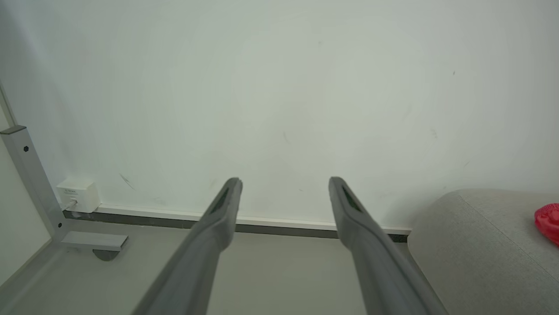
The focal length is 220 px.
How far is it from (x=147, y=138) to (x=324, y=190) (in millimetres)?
549

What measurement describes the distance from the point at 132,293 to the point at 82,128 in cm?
46.7

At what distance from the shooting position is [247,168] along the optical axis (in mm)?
650

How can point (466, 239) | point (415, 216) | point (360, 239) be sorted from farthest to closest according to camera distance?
point (415, 216) > point (466, 239) > point (360, 239)

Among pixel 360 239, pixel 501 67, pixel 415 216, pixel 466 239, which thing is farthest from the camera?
pixel 415 216

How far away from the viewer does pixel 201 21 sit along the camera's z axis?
48.3 cm

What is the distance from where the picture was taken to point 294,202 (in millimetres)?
715

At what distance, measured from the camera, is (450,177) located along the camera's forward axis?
2.269ft

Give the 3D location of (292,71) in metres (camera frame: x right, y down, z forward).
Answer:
(0.033, -0.213, 0.536)

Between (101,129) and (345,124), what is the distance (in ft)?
2.22

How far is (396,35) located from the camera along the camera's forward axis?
50.8cm

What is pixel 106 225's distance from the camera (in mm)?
691

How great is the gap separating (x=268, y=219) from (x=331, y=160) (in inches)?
11.76

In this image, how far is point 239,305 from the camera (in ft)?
1.76

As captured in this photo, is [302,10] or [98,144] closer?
[302,10]

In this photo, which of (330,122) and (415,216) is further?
(415,216)

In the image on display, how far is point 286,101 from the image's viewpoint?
56.7cm

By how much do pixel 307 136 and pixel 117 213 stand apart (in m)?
0.67

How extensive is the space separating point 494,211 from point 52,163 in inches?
47.08

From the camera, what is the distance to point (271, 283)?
0.60 m

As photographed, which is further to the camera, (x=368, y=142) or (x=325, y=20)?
(x=368, y=142)

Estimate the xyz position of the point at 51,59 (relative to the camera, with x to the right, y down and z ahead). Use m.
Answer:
(-0.559, -0.242, 0.500)

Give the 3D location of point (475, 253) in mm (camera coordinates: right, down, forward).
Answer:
(426, 209, 437)
